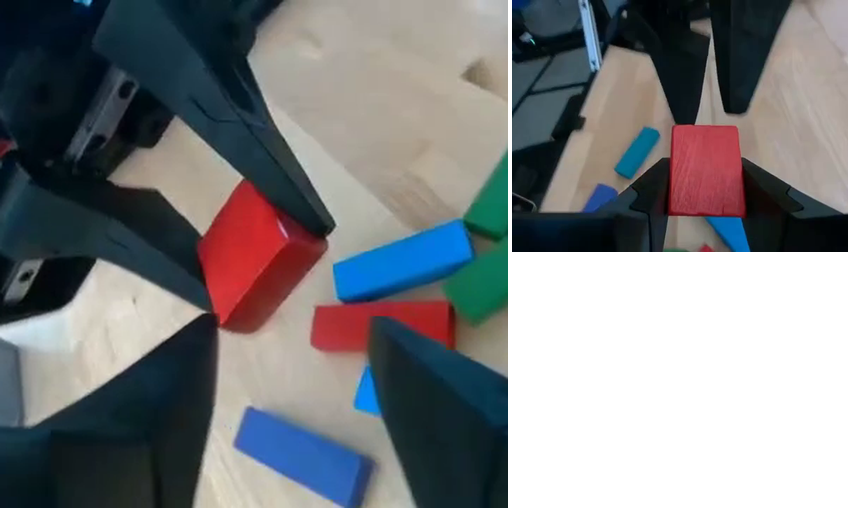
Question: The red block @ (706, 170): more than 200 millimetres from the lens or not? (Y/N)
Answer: N

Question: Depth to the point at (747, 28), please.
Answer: ~95 millimetres

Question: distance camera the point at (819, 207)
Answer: ~61 millimetres

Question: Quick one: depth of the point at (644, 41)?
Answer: ~141 millimetres

